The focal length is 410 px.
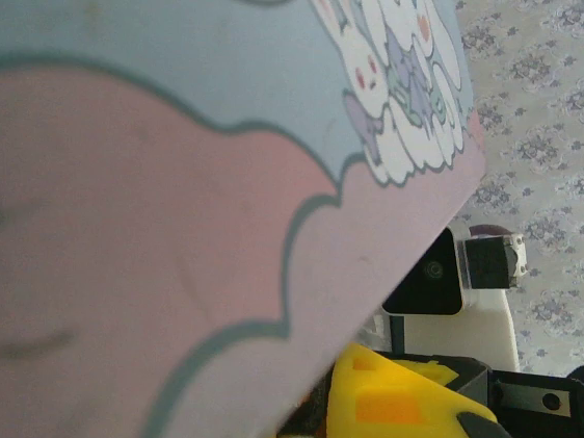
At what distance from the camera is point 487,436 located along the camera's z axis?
0.057 meters

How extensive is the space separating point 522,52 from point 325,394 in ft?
2.042

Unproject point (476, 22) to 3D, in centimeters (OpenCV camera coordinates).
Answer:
(26.1, -27.8, 57.3)

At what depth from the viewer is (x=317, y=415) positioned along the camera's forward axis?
0.063 metres

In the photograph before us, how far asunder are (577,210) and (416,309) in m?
0.470

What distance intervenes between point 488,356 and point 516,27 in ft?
1.817

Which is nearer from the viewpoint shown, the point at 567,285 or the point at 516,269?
the point at 516,269

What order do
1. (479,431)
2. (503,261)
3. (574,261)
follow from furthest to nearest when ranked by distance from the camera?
(574,261)
(503,261)
(479,431)

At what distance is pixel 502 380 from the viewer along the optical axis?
0.477ft

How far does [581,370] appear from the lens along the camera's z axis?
7.30 inches

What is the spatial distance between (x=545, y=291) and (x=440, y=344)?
0.455m

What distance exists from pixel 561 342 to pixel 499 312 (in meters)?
0.463

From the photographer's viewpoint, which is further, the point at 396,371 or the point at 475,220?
the point at 475,220

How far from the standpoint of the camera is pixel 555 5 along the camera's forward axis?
0.533 meters

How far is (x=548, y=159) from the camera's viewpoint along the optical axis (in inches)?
20.95

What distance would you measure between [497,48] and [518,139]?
0.131m

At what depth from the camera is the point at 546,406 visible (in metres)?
0.135

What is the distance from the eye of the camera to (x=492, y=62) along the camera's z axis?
56.3cm

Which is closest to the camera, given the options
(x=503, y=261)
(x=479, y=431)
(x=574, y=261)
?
(x=479, y=431)

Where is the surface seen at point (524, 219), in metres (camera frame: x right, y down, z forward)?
(0.309, 0.000, 0.543)

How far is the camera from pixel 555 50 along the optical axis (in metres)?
0.531

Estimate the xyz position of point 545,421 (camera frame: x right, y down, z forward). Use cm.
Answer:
(8.3, 6.6, 13.3)

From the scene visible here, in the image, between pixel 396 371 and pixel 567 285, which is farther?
pixel 567 285
